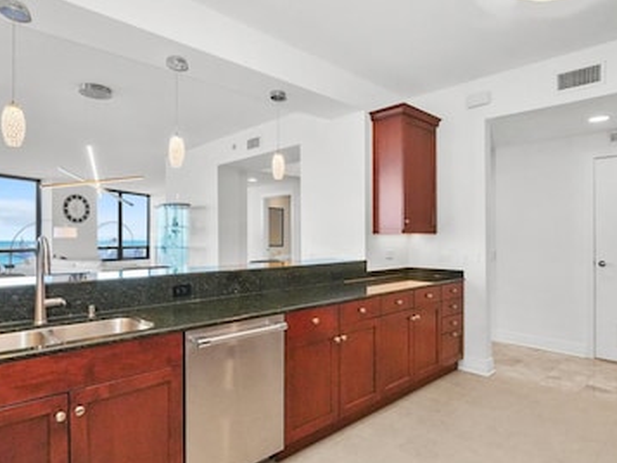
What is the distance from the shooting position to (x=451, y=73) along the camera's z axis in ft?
12.6

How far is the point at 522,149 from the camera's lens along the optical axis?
16.4ft

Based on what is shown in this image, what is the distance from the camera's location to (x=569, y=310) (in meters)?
4.52

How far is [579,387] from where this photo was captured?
3.41 metres

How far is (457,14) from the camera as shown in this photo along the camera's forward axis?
2.85 meters

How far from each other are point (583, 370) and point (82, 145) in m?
7.39

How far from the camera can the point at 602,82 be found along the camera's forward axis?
3217 millimetres

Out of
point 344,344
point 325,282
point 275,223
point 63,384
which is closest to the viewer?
point 63,384

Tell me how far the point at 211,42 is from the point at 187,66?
11.1 inches

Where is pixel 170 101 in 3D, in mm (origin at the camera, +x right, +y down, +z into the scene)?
(-1500, -1401, 4563)

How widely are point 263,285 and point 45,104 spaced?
351cm

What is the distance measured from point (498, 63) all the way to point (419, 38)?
891 millimetres

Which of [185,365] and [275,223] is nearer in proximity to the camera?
[185,365]

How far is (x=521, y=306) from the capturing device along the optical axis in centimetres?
491

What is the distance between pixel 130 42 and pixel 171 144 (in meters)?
0.81

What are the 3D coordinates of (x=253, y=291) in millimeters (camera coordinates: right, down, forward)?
(-412, 467, 3051)

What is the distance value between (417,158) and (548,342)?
2.77 m

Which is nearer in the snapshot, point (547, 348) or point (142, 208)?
point (547, 348)

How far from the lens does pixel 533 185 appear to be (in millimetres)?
4880

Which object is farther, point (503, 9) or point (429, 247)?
point (429, 247)

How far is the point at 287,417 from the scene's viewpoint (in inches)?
90.9

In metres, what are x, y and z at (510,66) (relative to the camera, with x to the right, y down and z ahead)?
(1.81, -1.45, 3.66)

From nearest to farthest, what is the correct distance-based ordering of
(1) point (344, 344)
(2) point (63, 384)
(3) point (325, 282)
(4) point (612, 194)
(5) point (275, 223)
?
(2) point (63, 384), (1) point (344, 344), (3) point (325, 282), (4) point (612, 194), (5) point (275, 223)
